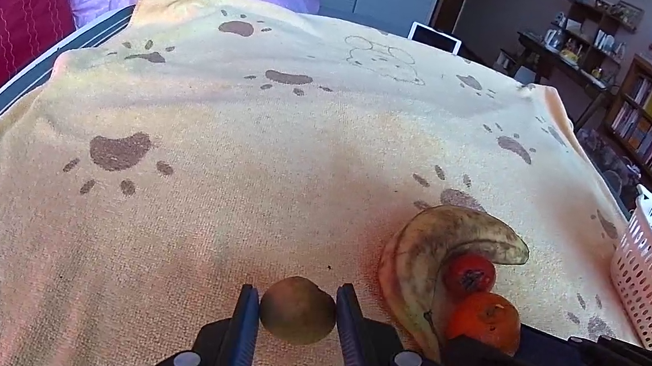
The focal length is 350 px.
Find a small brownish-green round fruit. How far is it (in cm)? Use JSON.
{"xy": [295, 311], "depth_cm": 12.0}
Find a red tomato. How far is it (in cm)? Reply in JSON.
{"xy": [469, 272], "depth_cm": 16.1}
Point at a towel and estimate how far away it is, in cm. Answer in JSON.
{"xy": [232, 141], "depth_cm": 22.3}
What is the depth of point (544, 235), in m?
0.237
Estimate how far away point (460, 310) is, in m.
0.147
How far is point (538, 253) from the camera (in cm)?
22.0
